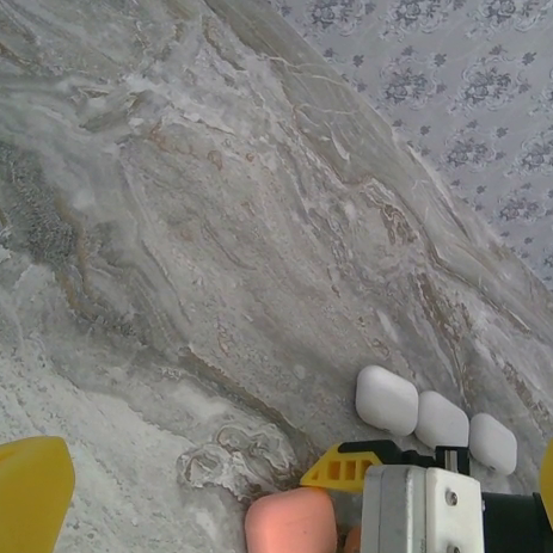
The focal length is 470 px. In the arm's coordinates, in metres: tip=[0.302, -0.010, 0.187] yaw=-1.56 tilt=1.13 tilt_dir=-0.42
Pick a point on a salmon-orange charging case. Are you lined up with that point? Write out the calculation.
Salmon-orange charging case: at (290, 532)
Going straight down, the gripper lands at: (46, 502)
Error right in the image: about 0.125 m
Error up in the image: about -0.009 m
Image right, in the arm's axes = (cos(yaw), sin(yaw)) = (cos(-1.56), sin(-1.56)) = (0.011, -1.000)
Image up, in the arm's axes = (-sin(yaw), cos(yaw)) = (1.000, 0.011)
Move = error right * image right + error up * image up = 0.125 * (0.011, -1.000) + (-0.009) * (1.000, 0.011) = (-0.008, -0.125) m
Target = tip + move = (0.302, -0.010) + (-0.008, -0.125) = (0.294, -0.135) m
Distance to move = sqrt((-0.008)^2 + (-0.125)^2) = 0.125 m
Lined up (within 0.02 m)? 0.125 >= 0.02, so no
